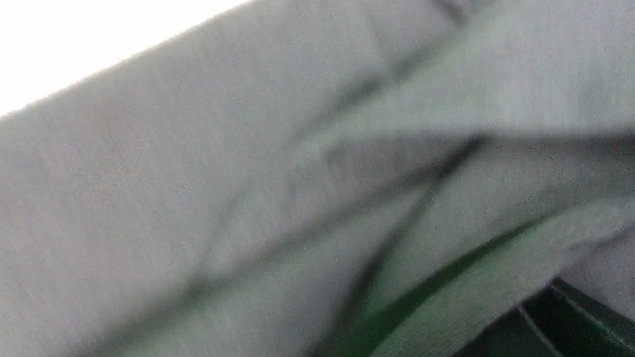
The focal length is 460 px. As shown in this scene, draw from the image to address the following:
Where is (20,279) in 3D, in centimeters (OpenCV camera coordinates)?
(-6.3, 2.1, 9.7)

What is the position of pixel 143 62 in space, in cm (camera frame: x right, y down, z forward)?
(-4.0, -2.7, 10.7)

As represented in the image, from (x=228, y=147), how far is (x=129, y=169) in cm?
2.3

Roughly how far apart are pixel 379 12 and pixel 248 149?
5.2cm

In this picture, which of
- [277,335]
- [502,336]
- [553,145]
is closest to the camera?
[502,336]

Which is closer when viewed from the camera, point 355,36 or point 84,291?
point 84,291

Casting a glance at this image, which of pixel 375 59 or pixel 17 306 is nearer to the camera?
pixel 17 306

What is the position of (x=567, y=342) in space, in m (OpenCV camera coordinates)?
(0.046, 0.031, 0.085)

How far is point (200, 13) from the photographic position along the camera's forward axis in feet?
0.366

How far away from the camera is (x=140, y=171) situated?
4.11 inches

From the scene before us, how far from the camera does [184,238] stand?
0.345 feet

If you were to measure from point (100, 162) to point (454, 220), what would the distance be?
0.085 metres

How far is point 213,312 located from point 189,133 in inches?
1.64

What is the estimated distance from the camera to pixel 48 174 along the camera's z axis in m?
0.100

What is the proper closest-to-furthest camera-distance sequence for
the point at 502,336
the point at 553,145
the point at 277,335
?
the point at 502,336
the point at 277,335
the point at 553,145

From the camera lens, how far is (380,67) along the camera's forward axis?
0.123 meters

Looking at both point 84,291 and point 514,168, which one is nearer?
point 84,291

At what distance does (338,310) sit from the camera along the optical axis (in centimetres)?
11.2

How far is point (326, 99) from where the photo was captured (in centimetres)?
11.7

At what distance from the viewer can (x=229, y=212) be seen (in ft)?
0.355

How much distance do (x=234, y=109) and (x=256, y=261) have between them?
0.121 feet

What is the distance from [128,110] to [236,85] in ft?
0.084

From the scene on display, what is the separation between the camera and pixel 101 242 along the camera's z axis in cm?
10.1
